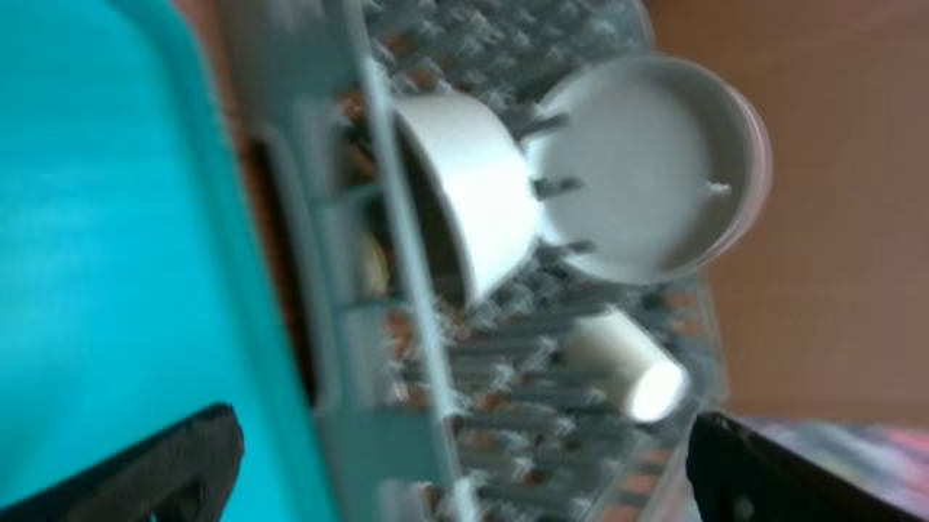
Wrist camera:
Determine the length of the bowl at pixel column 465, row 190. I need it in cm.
9.7 cm
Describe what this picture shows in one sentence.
A blurry view from above, with dark gripper fingers at the bottom edge, shows a grey dish rack holding pale bowl-like dishes and a small white cup-like item, beside a bright turquoise surface.
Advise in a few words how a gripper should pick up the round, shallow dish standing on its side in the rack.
Pinch its rim and lift gently.
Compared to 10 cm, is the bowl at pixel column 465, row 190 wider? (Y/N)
N
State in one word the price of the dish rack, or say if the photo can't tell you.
Unknown
